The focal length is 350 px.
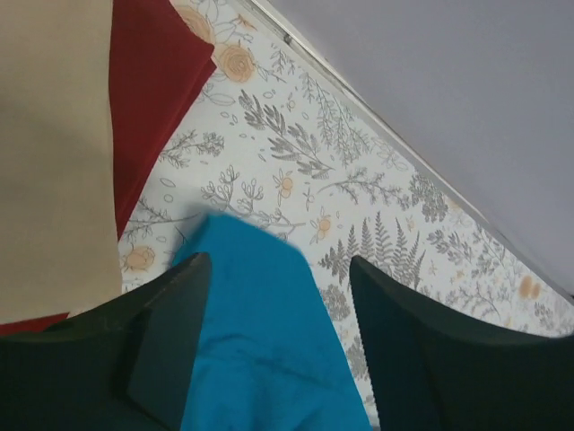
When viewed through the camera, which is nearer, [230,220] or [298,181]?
[230,220]

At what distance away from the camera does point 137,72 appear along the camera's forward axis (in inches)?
8.53

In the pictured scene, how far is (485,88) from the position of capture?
266mm

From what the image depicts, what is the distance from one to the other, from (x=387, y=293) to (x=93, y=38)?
0.181m

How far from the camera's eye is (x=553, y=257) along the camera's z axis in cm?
52.6

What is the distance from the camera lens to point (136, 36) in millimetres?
213

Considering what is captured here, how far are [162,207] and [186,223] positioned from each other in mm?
22

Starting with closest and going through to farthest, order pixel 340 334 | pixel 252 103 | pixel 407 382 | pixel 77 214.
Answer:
pixel 407 382 < pixel 77 214 < pixel 252 103 < pixel 340 334

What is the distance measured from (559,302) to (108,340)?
80.5 cm

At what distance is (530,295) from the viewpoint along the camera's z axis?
57.7cm

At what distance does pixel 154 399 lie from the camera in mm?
88

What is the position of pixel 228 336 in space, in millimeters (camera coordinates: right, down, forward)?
(-44, 99, 296)

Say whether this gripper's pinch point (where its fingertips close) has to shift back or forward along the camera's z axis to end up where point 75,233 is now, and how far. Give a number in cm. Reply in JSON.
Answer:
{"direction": "forward", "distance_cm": 3.4}

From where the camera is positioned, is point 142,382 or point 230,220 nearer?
point 142,382

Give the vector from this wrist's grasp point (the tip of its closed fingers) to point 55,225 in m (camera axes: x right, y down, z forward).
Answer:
(-0.114, -0.014, 0.029)

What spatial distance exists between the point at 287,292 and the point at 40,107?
229 millimetres

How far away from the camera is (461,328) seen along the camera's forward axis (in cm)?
7.2

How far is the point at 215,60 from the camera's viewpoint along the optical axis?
0.855ft

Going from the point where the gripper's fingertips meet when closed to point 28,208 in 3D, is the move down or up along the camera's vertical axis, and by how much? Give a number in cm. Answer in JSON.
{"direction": "up", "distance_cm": 2.3}

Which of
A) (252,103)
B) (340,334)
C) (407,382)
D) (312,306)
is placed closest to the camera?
(407,382)

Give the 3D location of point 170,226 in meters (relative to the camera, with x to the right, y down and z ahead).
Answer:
(-0.081, 0.006, 0.260)

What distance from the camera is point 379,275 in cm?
11.2

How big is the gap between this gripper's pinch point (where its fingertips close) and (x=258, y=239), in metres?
0.149

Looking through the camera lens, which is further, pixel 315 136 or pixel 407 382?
pixel 315 136

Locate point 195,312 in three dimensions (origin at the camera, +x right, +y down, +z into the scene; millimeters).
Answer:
(-31, 34, 128)

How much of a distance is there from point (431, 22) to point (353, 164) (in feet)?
0.456

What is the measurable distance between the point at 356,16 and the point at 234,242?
0.636 ft
